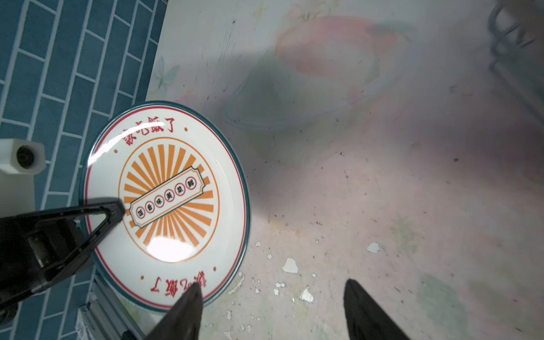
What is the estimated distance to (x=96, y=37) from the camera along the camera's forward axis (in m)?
0.477

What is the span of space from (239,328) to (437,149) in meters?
0.316

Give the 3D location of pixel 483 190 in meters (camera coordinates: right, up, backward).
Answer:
(0.178, -0.016, -0.178)

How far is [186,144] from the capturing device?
183mm

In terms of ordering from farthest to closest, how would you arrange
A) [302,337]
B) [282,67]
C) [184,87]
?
[184,87] → [282,67] → [302,337]

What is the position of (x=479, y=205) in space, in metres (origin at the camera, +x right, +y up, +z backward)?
(0.176, -0.028, -0.179)

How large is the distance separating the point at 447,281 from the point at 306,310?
0.143 meters

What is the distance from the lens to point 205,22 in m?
0.429

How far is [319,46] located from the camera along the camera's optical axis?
0.921ft

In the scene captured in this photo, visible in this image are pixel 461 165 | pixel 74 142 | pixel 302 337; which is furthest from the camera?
pixel 74 142

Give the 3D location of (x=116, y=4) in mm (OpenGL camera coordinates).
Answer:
(-367, 367, -499)

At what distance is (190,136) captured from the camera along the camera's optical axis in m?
0.180

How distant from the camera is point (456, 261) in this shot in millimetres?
182

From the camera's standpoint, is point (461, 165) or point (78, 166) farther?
point (78, 166)

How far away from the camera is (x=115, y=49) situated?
1.670 ft

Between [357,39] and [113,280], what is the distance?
1.165 ft

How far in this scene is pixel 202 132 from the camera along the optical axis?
0.574 ft

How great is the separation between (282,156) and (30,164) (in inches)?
10.38

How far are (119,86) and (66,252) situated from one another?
0.478 meters

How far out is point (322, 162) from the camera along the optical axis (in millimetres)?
257

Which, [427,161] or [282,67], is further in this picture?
[282,67]

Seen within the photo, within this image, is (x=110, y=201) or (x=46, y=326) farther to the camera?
(x=46, y=326)

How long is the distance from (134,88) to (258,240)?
52.3 centimetres
